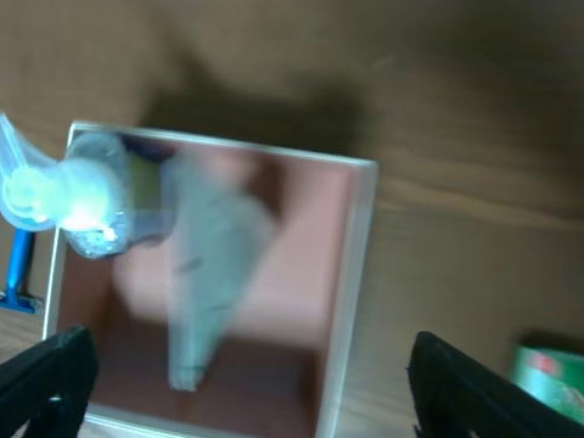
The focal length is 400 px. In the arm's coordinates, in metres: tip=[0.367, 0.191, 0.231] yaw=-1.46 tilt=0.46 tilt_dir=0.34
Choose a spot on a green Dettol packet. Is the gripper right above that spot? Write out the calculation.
Green Dettol packet: pixel (568, 378)
Where the gripper would land: (279, 263)
Error right in the picture: about 0.211 m
Error up in the picture: about -0.077 m
Picture right, in the arm's axes = (cos(yaw), sin(yaw)) = (cos(-1.46), sin(-1.46)) = (0.111, -0.994)
Picture up, in the arm's axes = (-sin(yaw), cos(yaw)) = (0.994, 0.111)
Move = error right * picture right + error up * picture up = 0.211 * (0.111, -0.994) + (-0.077) * (0.994, 0.111) = (-0.053, -0.218) m
New position = tip + move = (0.367, 0.191) + (-0.053, -0.218) = (0.314, -0.027) m
Length of the move = sqrt((-0.053)^2 + (-0.218)^2) = 0.224 m
Lined up (within 0.02 m)? 0.224 >= 0.02, so no
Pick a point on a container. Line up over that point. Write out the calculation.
Container: pixel (268, 394)
Where the gripper would land: (279, 263)
Error right in the picture: about -0.008 m
Error up in the picture: about -0.112 m
Picture right, in the arm's axes = (cos(yaw), sin(yaw)) = (cos(-1.46), sin(-1.46)) = (0.111, -0.994)
Picture up, in the arm's axes = (-sin(yaw), cos(yaw)) = (0.994, 0.111)
Move = error right * picture right + error up * picture up = -0.008 * (0.111, -0.994) + (-0.112) * (0.994, 0.111) = (-0.112, -0.004) m
New position = tip + move = (0.367, 0.191) + (-0.112, -0.004) = (0.255, 0.187) m
Length of the move = sqrt((-0.112)^2 + (-0.004)^2) = 0.112 m
Lined up to begin with (within 0.02 m)? 0.112 >= 0.02, so no
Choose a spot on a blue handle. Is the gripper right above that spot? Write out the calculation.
Blue handle: pixel (24, 247)
Where the gripper would land: (279, 263)
Error right in the picture: about -0.226 m
Error up in the picture: about 0.010 m
Picture right, in the arm's axes = (cos(yaw), sin(yaw)) = (cos(-1.46), sin(-1.46)) = (0.111, -0.994)
Picture up, in the arm's axes = (-sin(yaw), cos(yaw)) = (0.994, 0.111)
Move = error right * picture right + error up * picture up = -0.226 * (0.111, -0.994) + 0.010 * (0.994, 0.111) = (-0.015, 0.226) m
New position = tip + move = (0.367, 0.191) + (-0.015, 0.226) = (0.352, 0.417) m
Length of the move = sqrt((-0.015)^2 + 0.226^2) = 0.226 m
Lined up (within 0.02 m)? 0.226 >= 0.02, so no
